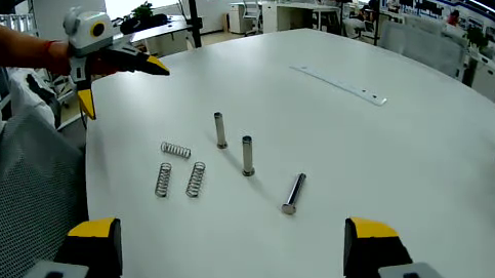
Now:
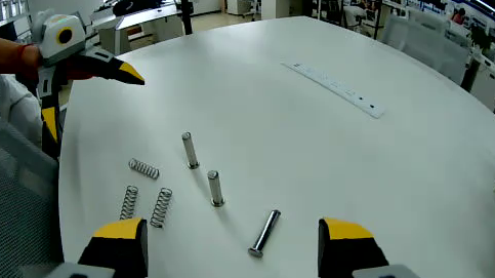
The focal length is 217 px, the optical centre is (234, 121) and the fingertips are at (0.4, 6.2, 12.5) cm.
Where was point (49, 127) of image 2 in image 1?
[86, 106]
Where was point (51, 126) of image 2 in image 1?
[88, 105]
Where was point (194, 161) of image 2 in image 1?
[223, 141]
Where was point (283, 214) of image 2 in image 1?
[307, 177]
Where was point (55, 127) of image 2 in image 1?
[92, 107]
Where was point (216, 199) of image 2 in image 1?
[247, 168]
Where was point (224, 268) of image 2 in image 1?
[259, 225]
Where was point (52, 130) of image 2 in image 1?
[89, 108]
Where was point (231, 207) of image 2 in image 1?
[260, 176]
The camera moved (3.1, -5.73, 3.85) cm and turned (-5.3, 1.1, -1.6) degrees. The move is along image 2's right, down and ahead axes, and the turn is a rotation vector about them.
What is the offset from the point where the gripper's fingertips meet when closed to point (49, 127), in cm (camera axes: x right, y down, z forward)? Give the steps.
Match in image 1: (86, 106)
Lens distortion: too large to triangulate
Depth ≈ 19.2 cm
Right of the camera ≈ -22.5 cm
Down from the camera ≈ 0.8 cm
From the fingertips = (right, down, depth) - fingertips = (-22.5, 0.8, 19.2) - (0.4, 6.2, 12.5) = (-22.9, -5.4, 6.7) cm
Between the fingers? no
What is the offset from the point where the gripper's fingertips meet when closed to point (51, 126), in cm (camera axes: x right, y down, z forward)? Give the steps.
Match in image 1: (88, 105)
Lens distortion: too large to triangulate
Depth ≈ 19.5 cm
Right of the camera ≈ -22.4 cm
Down from the camera ≈ 0.6 cm
From the fingertips = (right, down, depth) - fingertips = (-22.4, 0.6, 19.5) - (0.4, 6.2, 12.5) = (-22.8, -5.6, 7.0) cm
Between the fingers? no
